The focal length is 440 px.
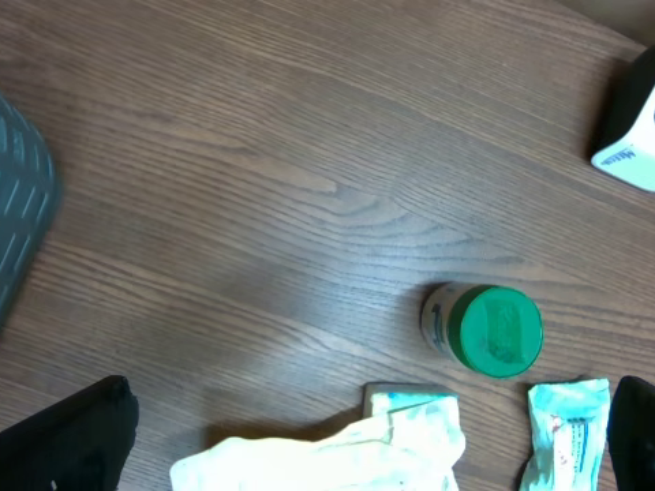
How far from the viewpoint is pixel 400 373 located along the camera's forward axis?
1.252 feet

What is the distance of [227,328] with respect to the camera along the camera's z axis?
0.366 meters

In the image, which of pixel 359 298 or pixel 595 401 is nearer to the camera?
pixel 595 401

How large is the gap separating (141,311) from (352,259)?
175 millimetres

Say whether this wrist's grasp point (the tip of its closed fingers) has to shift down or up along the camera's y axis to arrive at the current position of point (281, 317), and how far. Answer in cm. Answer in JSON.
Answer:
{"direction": "down", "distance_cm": 2.6}

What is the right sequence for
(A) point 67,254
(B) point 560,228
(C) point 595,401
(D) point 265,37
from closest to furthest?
(C) point 595,401 < (A) point 67,254 < (D) point 265,37 < (B) point 560,228

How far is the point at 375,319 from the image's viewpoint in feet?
1.251

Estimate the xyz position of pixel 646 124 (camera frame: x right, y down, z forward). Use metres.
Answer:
(0.268, -0.102, 0.354)

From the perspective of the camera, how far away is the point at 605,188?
0.416 meters

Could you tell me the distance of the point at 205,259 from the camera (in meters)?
0.367

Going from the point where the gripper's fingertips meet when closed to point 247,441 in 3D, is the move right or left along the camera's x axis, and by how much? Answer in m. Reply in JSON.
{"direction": "left", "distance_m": 0.064}

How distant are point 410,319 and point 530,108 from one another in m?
0.231

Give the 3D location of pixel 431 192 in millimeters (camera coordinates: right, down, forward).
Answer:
(94, -47, 394)

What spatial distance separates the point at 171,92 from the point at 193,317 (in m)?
0.185

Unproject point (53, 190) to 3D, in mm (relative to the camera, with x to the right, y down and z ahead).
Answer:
(-195, -40, 327)

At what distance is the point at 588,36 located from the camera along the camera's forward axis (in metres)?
0.423

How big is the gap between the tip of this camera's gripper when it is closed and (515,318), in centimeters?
24.8

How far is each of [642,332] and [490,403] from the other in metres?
0.172

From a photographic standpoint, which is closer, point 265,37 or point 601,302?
point 265,37

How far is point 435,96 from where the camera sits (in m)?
0.400

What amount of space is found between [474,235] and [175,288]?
26.1cm

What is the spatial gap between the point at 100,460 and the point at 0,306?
280mm

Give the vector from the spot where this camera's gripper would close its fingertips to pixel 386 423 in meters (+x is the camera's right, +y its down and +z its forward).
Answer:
(0.043, 0.106, 0.251)

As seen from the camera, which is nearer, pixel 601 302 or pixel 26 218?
pixel 26 218

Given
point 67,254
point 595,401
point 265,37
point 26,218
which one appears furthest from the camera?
point 265,37

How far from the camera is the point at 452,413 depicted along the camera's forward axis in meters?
0.357

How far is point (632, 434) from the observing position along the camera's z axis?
0.071m
